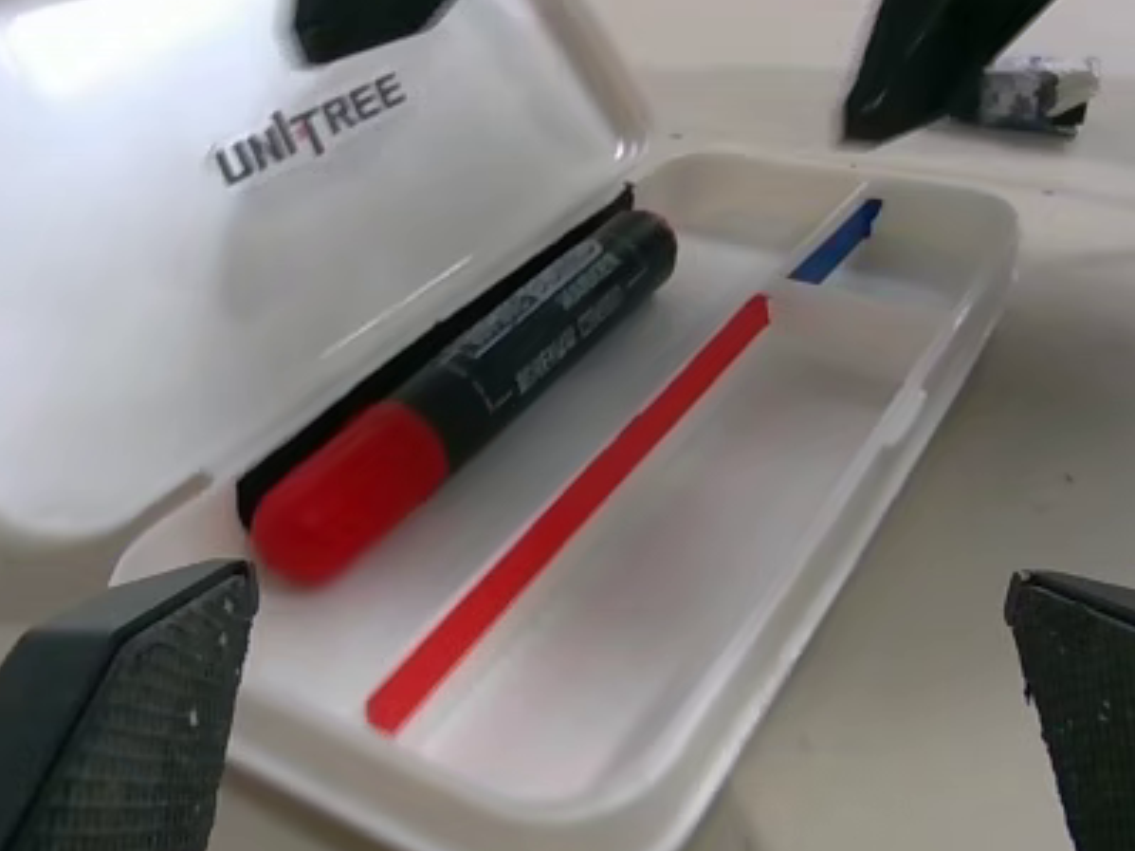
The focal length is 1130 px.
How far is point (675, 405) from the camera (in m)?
0.214
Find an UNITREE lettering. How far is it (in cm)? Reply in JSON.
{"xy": [294, 135], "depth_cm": 21.5}
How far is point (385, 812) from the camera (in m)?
0.140
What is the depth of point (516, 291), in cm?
23.2
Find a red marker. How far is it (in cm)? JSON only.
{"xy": [356, 488], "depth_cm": 18.6}
